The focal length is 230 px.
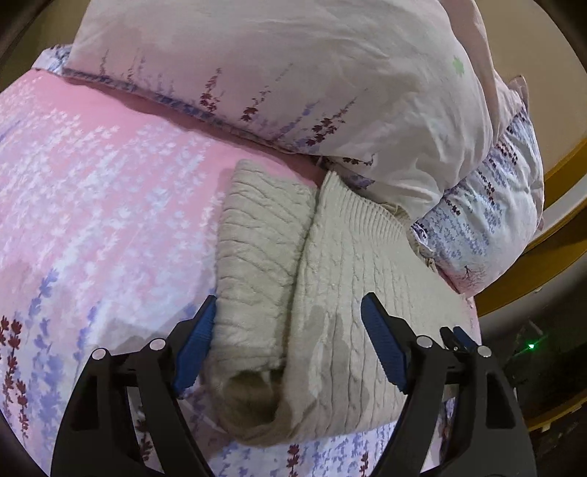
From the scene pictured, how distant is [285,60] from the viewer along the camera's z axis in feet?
0.402

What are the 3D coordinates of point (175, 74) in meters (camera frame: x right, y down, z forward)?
(-0.090, -0.126, 0.122)

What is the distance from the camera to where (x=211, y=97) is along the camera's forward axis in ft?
0.483

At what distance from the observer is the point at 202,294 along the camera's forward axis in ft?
0.385

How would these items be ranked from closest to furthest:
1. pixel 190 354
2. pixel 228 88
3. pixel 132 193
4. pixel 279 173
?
pixel 190 354 < pixel 132 193 < pixel 228 88 < pixel 279 173

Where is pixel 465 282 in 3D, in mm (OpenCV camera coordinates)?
(387, 98, 395)

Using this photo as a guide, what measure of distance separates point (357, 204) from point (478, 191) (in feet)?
0.858

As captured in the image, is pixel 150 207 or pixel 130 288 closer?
pixel 130 288

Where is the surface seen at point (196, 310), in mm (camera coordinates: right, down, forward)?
(-52, 38, 111)

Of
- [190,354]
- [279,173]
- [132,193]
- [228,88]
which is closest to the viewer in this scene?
[190,354]

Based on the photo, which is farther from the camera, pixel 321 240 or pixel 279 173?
pixel 279 173

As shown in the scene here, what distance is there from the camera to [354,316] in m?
0.148

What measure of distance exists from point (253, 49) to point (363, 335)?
0.707 feet

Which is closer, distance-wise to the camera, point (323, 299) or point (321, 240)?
point (323, 299)

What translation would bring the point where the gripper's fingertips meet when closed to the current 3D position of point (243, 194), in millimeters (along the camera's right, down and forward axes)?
(-32, -64, 14)

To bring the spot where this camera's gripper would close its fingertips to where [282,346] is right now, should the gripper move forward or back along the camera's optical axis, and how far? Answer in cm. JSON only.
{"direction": "back", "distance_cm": 1.9}

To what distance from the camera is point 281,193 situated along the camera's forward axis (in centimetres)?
16.4

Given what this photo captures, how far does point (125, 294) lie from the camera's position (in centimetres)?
8.9

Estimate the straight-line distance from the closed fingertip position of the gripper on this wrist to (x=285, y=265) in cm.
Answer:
2.1

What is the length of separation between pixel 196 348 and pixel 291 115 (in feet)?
0.576

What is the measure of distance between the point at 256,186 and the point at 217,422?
0.486 ft

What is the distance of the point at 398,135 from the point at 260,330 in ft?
0.617

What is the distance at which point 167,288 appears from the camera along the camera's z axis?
0.348 ft

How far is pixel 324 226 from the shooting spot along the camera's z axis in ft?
0.570

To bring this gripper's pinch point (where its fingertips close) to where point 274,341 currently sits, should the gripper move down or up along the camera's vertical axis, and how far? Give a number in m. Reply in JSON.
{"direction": "down", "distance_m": 0.019}

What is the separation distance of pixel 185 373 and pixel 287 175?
0.586 feet

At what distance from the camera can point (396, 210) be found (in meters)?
0.246
